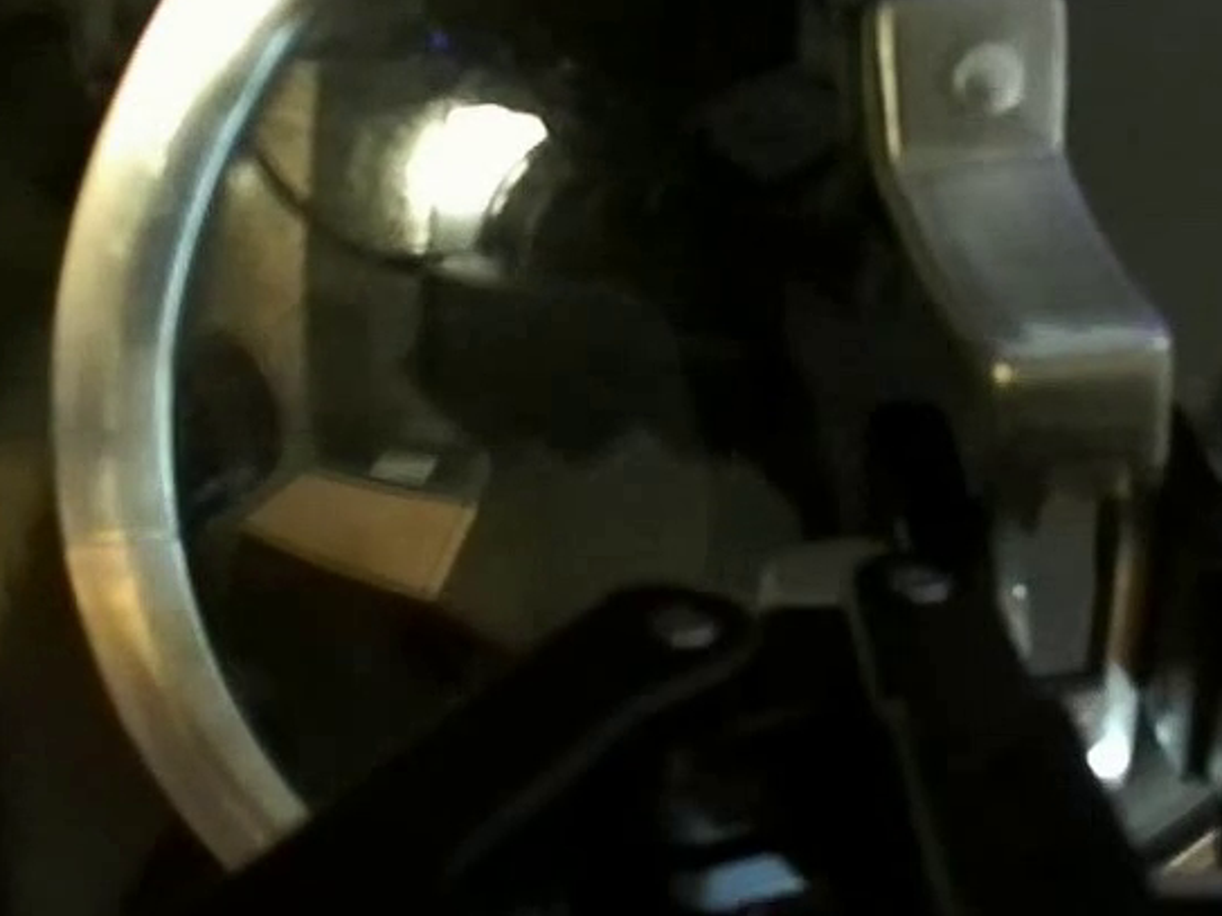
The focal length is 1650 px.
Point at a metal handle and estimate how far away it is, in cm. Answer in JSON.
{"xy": [1004, 246], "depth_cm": 15.4}
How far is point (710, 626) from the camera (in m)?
0.120
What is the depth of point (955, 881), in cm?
8.8
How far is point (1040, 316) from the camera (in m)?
0.146
